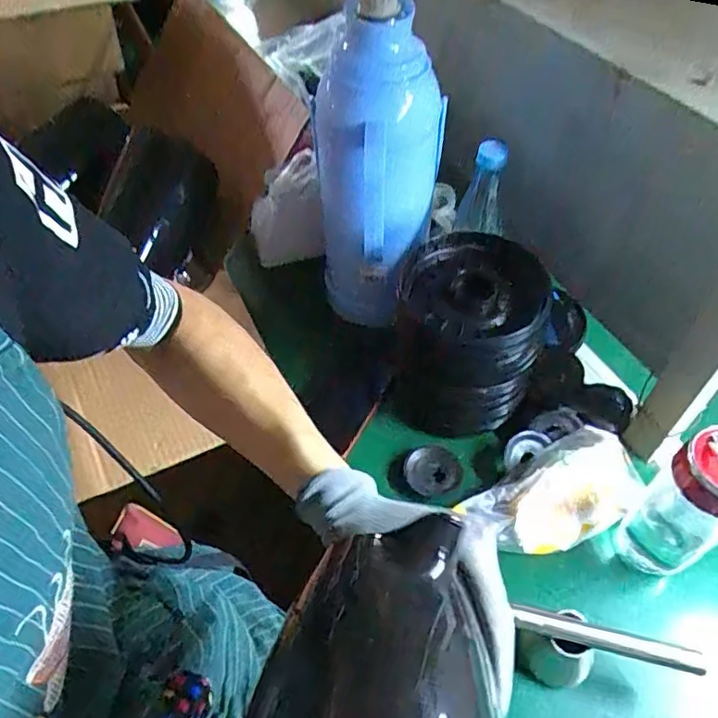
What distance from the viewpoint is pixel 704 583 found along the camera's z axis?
56.5 cm

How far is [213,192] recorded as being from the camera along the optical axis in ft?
2.51

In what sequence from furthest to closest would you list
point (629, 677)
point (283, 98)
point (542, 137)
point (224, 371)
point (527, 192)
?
point (527, 192), point (283, 98), point (542, 137), point (629, 677), point (224, 371)

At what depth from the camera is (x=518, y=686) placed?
1.673 ft

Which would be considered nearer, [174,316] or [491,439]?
[174,316]

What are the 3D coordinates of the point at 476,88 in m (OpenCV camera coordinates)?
(0.106, -0.246, 0.541)

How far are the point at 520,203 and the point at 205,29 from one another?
1.621 ft

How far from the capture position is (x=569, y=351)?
72.8 cm

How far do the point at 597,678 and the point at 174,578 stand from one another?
1.238 ft

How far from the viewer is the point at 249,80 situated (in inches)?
28.57

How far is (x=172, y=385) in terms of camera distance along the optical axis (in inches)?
17.07

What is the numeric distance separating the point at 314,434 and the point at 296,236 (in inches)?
15.76

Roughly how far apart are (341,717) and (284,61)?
745 mm

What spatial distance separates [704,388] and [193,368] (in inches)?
18.48

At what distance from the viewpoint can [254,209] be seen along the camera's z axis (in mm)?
723

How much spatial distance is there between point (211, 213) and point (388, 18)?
37.3 cm

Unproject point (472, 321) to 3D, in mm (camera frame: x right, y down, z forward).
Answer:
(110, -37, 576)

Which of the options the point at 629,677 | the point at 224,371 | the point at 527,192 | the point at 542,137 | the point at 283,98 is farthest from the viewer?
the point at 527,192

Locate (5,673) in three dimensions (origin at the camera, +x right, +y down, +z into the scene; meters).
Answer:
(-0.165, 0.146, 0.271)

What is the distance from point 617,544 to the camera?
23.93 inches

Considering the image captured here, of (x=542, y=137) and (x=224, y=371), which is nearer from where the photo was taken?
(x=224, y=371)

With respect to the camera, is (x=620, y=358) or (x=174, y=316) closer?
(x=174, y=316)

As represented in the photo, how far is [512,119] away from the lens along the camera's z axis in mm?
558
